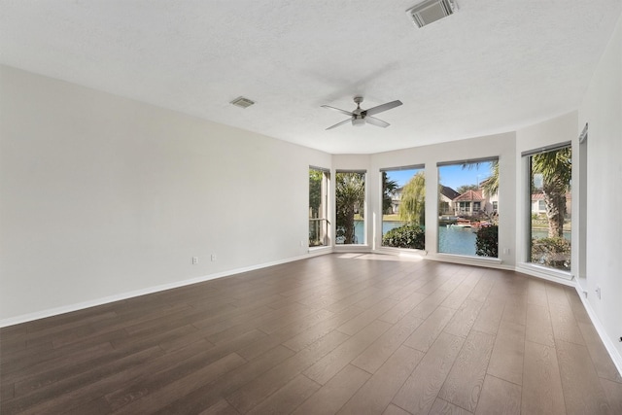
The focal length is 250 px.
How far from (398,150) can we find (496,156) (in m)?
2.11

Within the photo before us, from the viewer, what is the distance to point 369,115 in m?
3.55

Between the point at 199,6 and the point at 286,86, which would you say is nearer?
the point at 199,6

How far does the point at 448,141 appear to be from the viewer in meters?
5.82

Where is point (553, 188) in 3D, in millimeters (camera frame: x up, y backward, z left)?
(337, -4418, -4202)

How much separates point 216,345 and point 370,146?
5.31 m

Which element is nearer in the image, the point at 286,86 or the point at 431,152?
the point at 286,86

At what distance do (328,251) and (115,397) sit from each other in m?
5.57

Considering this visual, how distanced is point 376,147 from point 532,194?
127 inches

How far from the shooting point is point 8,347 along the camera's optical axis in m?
2.33

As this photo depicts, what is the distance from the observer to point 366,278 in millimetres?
4512

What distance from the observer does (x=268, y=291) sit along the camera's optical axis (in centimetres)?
386

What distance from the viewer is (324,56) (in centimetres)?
257

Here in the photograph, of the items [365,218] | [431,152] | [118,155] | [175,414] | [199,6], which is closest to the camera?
[175,414]

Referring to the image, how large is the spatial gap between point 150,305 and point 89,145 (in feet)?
7.21

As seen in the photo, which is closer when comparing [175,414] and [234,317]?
[175,414]

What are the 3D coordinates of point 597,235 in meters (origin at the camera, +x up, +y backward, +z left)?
(-0.31, -2.78, -3.12)

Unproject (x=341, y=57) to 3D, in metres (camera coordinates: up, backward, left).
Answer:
(1.52, -2.58, -0.31)

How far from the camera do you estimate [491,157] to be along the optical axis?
5.36 metres

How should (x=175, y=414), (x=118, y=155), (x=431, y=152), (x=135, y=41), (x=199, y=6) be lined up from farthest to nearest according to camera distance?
(x=431, y=152) > (x=118, y=155) > (x=135, y=41) > (x=199, y=6) > (x=175, y=414)

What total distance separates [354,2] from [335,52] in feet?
2.00

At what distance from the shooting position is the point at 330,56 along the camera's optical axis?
8.43ft

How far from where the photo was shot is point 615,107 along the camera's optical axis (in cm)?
220
